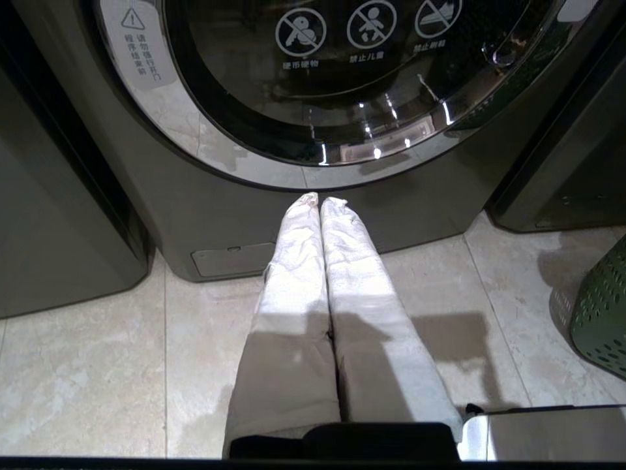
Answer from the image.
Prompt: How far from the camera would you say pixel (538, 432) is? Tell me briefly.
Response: Pixel (538, 432) sits 54.7 centimetres from the camera.

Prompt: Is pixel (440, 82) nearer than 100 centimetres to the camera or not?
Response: Yes.

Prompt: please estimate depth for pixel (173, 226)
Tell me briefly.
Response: The depth of pixel (173, 226) is 68.9 centimetres.

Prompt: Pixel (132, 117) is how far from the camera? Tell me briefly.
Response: Pixel (132, 117) is at a depth of 48.1 centimetres.

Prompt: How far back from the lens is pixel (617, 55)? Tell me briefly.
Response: In camera coordinates, pixel (617, 55) has a depth of 61.0 centimetres.

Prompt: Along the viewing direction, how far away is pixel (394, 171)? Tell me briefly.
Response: Along the camera's viewing axis, pixel (394, 171) is 66.0 centimetres out.

